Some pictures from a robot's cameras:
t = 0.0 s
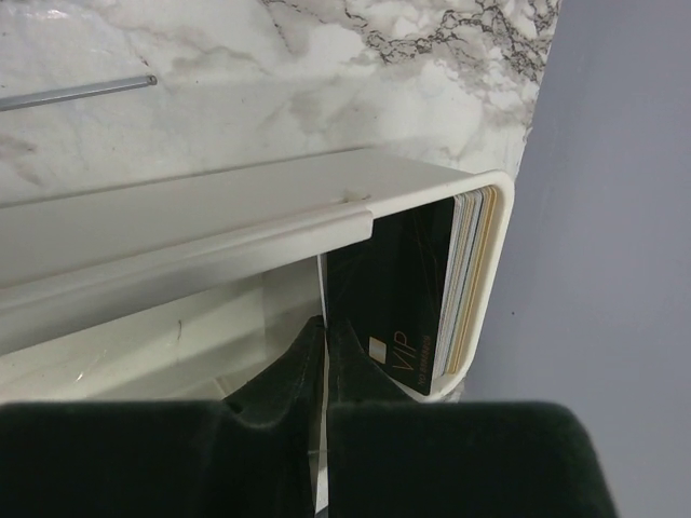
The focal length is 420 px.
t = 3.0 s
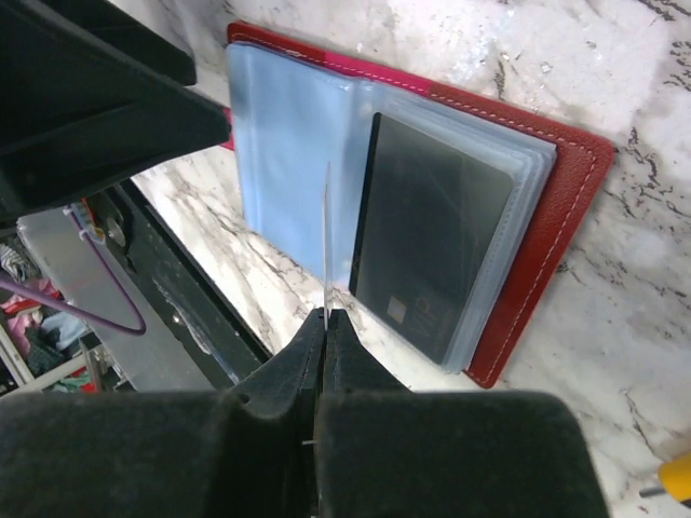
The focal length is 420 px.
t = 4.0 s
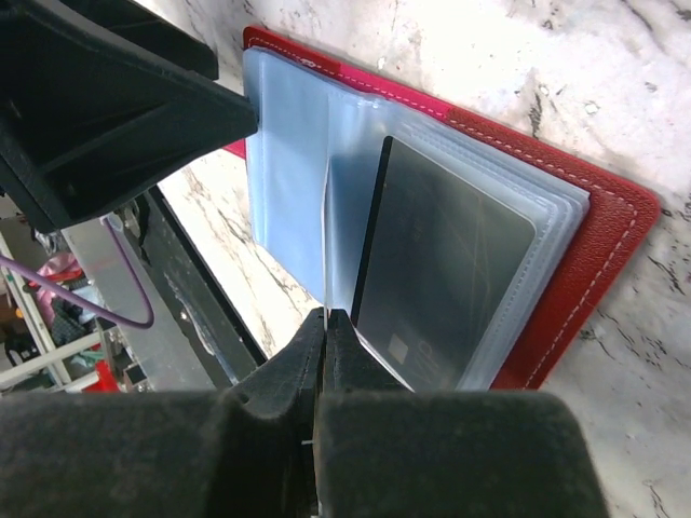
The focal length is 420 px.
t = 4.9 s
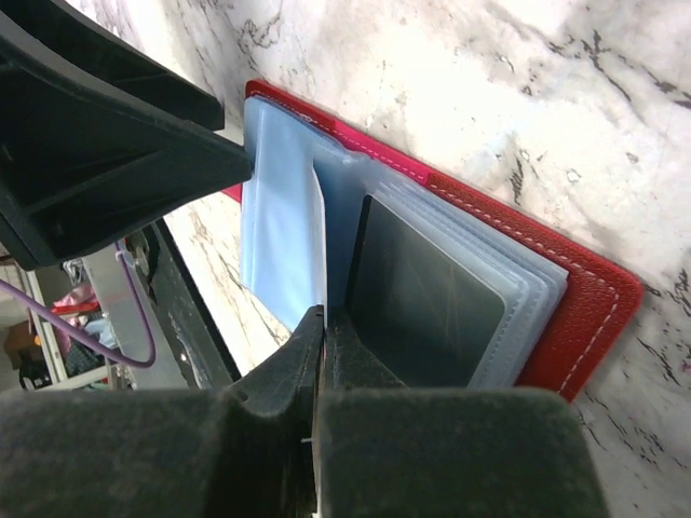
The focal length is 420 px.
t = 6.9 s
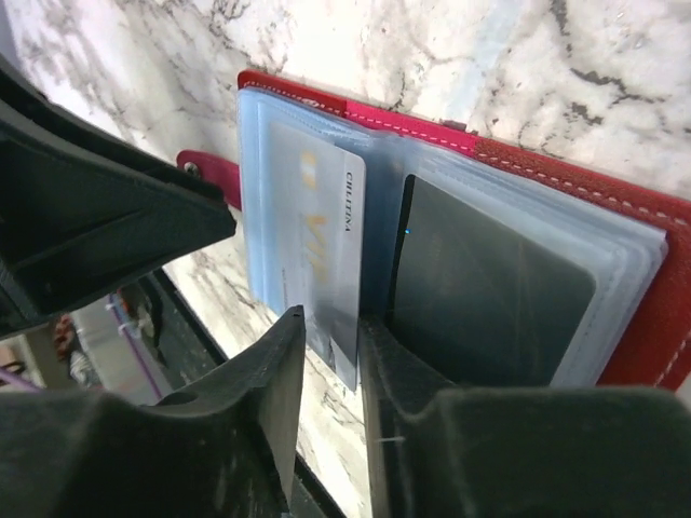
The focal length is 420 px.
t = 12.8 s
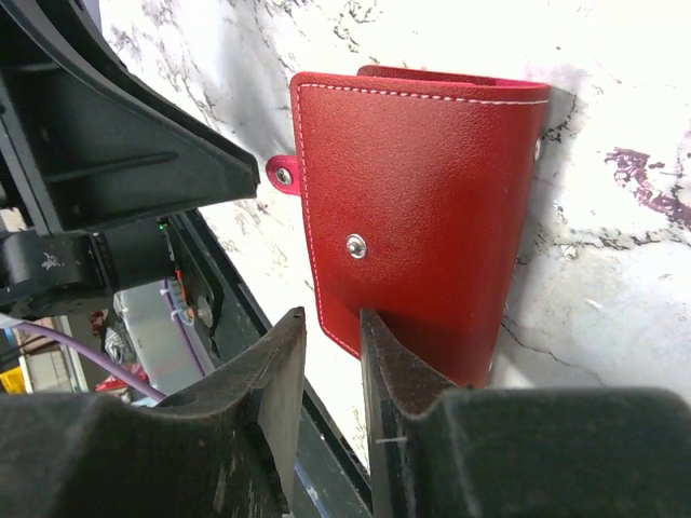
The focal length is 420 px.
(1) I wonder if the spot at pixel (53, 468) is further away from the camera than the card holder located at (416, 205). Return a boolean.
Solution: false
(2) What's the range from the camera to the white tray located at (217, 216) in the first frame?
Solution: About 103 millimeters from the camera.
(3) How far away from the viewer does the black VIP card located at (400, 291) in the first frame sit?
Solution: It's about 150 millimeters away.
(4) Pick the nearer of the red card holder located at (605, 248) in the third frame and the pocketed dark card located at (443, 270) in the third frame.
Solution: The red card holder is in front.
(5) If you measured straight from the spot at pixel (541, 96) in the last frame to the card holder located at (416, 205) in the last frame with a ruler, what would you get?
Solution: roughly 42 millimeters
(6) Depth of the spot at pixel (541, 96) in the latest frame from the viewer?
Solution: About 102 millimeters.
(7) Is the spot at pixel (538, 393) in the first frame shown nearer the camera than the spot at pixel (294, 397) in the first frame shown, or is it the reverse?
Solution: Pretty sure it's the spot at pixel (294, 397) in the first frame shown.
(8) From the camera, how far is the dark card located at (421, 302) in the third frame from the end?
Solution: Roughly 117 millimeters from the viewpoint.
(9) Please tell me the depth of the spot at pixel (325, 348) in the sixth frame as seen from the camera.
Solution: Roughly 243 millimeters.
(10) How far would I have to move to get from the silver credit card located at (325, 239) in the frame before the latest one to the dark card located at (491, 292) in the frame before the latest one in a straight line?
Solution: Close to 57 millimeters.
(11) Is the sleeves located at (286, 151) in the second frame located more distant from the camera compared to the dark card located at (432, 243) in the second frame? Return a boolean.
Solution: true
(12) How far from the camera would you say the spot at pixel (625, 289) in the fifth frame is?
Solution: Somewhere near 78 millimeters.
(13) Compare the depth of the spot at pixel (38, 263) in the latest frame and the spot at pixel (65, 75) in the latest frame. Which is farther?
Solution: The spot at pixel (38, 263) in the latest frame is the farther one.
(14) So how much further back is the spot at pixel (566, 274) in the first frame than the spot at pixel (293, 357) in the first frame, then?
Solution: The gap is 192 millimeters.
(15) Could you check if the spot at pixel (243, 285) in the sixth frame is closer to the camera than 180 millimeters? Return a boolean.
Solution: false
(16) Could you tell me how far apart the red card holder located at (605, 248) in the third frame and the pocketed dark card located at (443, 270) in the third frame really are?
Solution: It's about 43 millimeters.
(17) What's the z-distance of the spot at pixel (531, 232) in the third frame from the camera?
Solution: Close to 100 millimeters.
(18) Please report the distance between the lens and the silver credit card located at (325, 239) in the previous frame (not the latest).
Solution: It's about 136 millimeters away.
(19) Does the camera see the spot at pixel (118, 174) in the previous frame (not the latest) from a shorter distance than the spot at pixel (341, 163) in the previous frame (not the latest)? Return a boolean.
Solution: false
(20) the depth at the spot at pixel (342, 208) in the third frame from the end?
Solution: Its depth is about 139 millimeters.
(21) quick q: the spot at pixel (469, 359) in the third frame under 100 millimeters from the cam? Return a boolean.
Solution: false
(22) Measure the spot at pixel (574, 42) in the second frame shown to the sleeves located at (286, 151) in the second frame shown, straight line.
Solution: Straight line: 112 millimeters.
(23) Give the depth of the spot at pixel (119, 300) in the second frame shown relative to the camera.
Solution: Looks like 546 millimeters.
